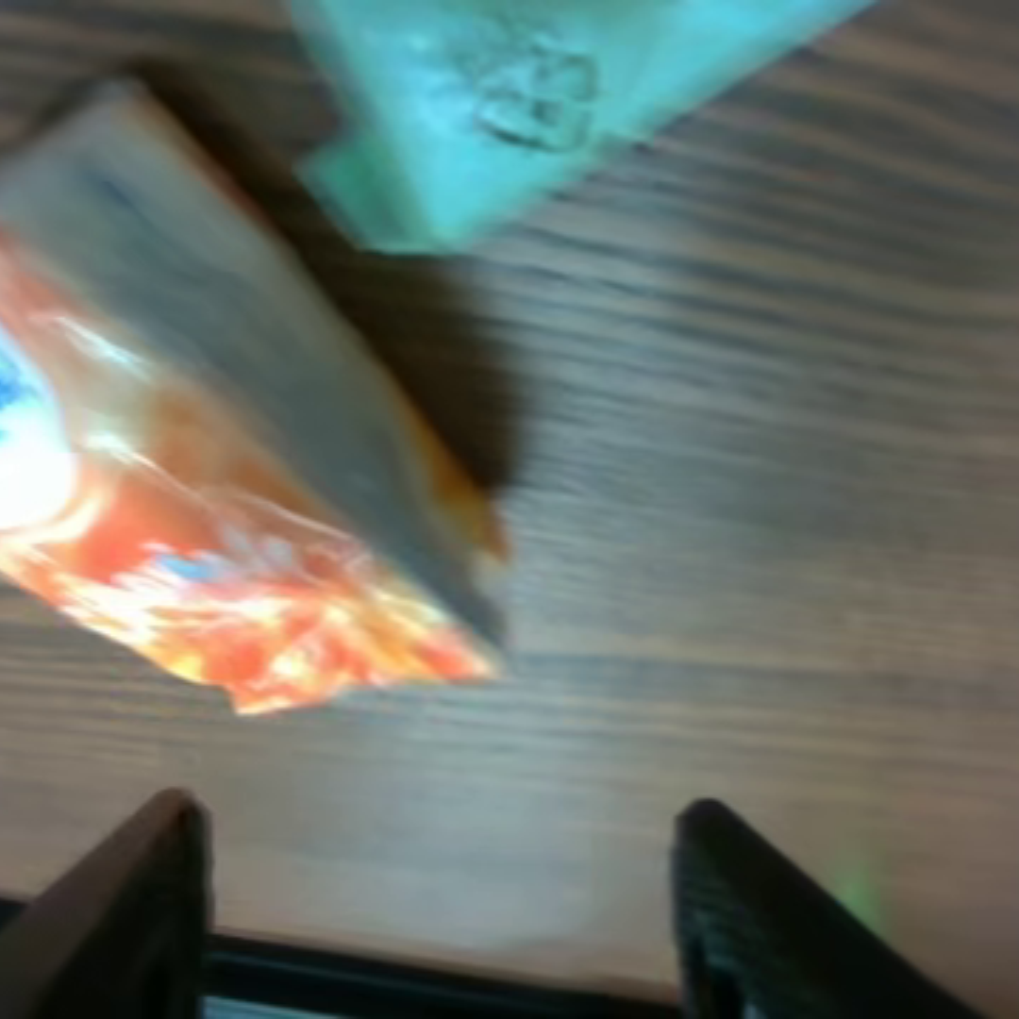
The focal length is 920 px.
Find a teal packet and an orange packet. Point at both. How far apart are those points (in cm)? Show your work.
Teal packet: pixel (502, 89), depth ≈ 6.8 cm
Orange packet: pixel (106, 406), depth ≈ 8.9 cm
Difference across the image ≈ 4.3 cm
Depth difference = 8.9 - 6.8 = 2.1 cm
Total distance = √(difference across the image² + depth difference²) = √(4.3² + 2.1²) = 4.8 cm
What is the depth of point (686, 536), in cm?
13.2
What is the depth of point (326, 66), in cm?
8.9
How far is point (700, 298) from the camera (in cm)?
10.3
